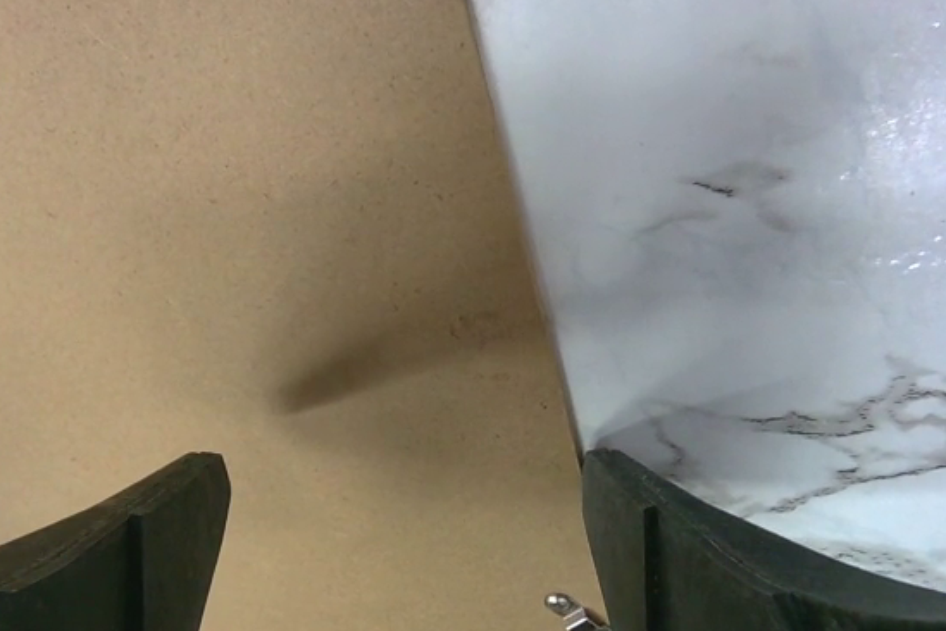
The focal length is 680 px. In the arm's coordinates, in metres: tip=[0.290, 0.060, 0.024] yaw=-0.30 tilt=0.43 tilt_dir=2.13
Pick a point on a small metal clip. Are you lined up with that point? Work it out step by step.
Small metal clip: at (585, 623)
Where the gripper would land: (421, 431)
Offset right in the image ≈ 0.044 m
Offset up in the image ≈ -0.057 m
Image right, in the arm's axes = (cos(yaw), sin(yaw)) = (cos(-0.30), sin(-0.30)) = (0.955, -0.296)
Image up, in the arm's axes = (-sin(yaw), cos(yaw)) = (0.296, 0.955)
Move = offset right × image right + offset up × image up = 0.044 × (0.955, -0.296) + (-0.057) × (0.296, 0.955) = (0.025, -0.067) m
Target = tip + move = (0.290, 0.060) + (0.025, -0.067) = (0.315, -0.007) m
Length of the move = √(0.025² + (-0.067)²) = 0.072 m
Lined up (within 0.02 m)? 0.072 ≥ 0.02, so no
